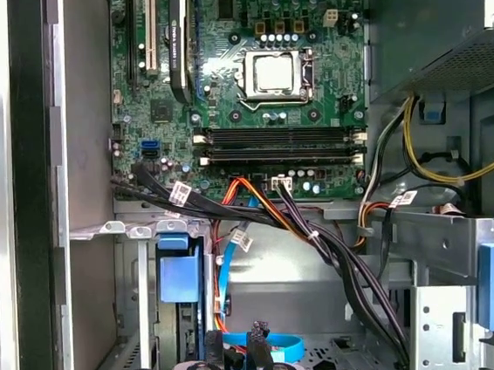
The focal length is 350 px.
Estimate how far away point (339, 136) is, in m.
0.327
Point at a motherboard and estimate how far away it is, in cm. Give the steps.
Pixel: (233, 85)
Edge pixels: (113, 98), (364, 98)
Span in pixels = 364 - 113 = 251 px
Actual span ≈ 24.3 cm
Distance = focal length * actual span / span in pixels = 350 * 24.3 / 251 = 33.9 cm
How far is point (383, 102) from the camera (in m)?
0.336
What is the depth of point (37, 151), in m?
0.180
